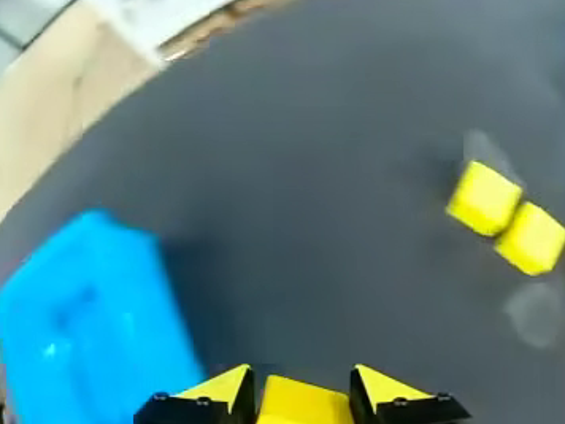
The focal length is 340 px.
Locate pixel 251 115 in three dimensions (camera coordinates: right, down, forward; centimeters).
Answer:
(-2.5, -7.9, 26.3)

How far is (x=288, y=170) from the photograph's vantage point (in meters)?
0.241

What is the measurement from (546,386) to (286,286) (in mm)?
201

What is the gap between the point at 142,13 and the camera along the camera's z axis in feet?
3.573

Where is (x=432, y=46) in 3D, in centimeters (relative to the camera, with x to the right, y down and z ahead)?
(12.4, -14.4, 23.9)

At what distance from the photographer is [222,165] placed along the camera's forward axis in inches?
10.11

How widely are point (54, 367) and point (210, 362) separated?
0.171 meters

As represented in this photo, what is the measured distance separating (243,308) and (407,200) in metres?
0.134

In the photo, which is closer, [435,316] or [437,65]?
[435,316]

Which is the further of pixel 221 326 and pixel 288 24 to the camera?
pixel 288 24

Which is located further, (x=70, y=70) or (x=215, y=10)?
(x=70, y=70)

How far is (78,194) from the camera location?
29.8 cm

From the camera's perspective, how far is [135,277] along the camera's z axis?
0.204 metres

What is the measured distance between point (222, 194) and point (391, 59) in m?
0.174

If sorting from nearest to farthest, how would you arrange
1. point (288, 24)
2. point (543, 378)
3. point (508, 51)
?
point (543, 378) < point (508, 51) < point (288, 24)

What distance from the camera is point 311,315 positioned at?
8.26 inches

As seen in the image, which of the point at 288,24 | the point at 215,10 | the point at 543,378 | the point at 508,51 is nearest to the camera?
the point at 543,378

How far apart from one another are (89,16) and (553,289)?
253.4cm

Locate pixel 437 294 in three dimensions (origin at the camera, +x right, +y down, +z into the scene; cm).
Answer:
(9.8, 5.1, 19.2)

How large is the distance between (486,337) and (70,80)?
6.857 ft

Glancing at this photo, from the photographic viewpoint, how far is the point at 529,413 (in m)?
0.149

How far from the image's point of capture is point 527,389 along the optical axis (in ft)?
0.508

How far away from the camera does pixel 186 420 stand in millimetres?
80
